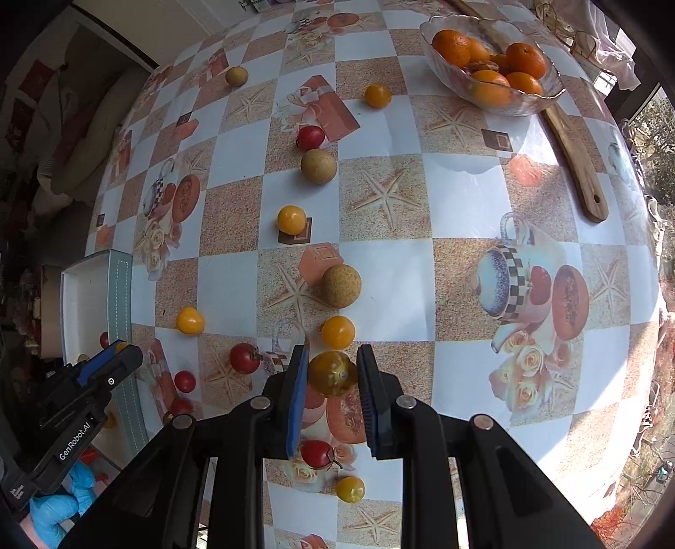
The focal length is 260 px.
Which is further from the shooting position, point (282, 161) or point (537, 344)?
point (282, 161)

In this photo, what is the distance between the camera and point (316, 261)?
7.11 inches

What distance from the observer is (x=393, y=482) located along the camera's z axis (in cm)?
15.2

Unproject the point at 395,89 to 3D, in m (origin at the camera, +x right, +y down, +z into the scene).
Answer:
(0.056, -0.174, 0.173)

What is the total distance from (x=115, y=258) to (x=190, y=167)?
0.132 meters

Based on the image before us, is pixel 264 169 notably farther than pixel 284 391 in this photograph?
Yes

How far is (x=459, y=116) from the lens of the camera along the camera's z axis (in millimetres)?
158

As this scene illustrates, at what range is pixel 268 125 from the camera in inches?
8.01

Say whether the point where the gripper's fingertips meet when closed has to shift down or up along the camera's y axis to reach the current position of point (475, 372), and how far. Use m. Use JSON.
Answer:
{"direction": "down", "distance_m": 0.019}

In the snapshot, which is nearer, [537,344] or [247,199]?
[537,344]

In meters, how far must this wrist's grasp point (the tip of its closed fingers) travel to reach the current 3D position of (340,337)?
0.027

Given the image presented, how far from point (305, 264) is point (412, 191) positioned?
92 mm

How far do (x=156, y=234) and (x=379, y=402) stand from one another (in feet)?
0.900

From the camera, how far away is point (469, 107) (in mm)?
156

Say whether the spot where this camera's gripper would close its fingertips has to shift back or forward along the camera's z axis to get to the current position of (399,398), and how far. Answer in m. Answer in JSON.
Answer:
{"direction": "back", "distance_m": 0.053}

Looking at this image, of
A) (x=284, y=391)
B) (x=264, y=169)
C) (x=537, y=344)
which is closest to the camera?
(x=284, y=391)

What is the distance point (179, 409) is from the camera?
189 mm

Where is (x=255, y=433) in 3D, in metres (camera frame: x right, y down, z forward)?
(-0.020, 0.040, 0.061)

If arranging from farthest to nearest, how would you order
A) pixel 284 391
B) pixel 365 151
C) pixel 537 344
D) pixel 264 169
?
1. pixel 264 169
2. pixel 365 151
3. pixel 537 344
4. pixel 284 391

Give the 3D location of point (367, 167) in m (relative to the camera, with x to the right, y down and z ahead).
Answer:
(0.026, -0.089, 0.175)

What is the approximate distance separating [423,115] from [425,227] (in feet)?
0.325

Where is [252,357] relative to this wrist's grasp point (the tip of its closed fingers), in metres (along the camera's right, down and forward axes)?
(-0.056, 0.011, 0.041)

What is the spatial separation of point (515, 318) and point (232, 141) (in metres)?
0.284

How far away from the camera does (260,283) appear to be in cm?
19.1

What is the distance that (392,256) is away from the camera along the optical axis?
0.167 metres

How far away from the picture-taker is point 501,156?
148 millimetres

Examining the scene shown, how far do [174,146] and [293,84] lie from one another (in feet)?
0.538
